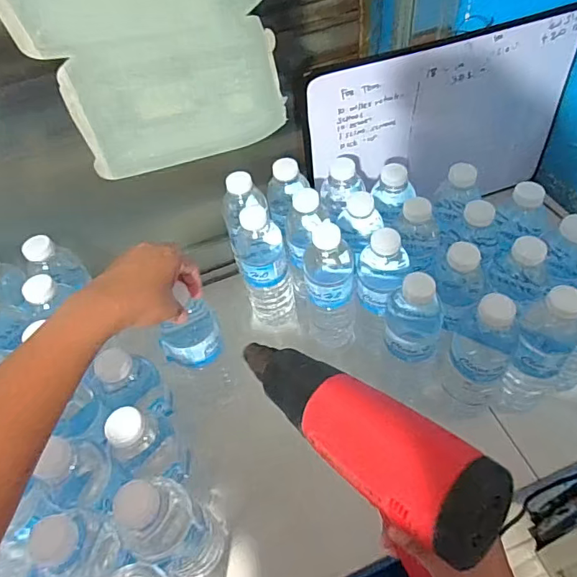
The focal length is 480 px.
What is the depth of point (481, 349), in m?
0.478
